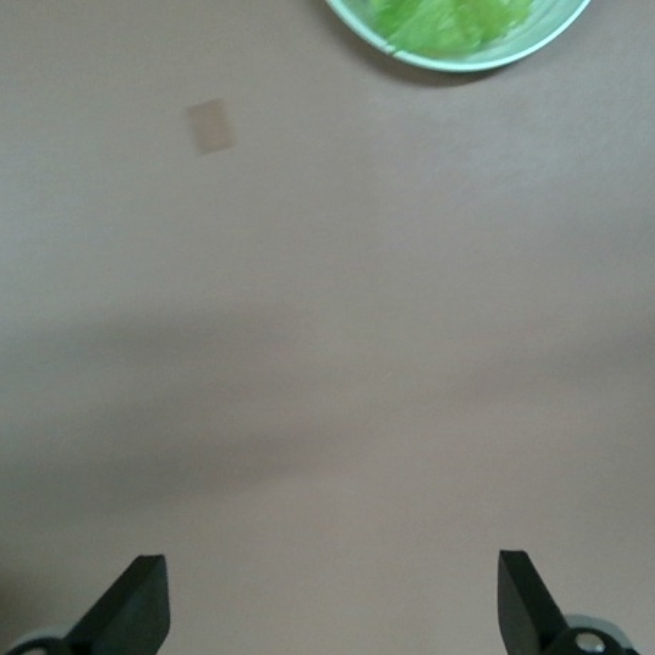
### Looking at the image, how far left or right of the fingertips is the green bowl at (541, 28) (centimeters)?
11.3 to the right

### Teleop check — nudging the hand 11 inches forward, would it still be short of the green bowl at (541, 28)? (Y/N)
N

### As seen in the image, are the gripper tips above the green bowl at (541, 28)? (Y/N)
N

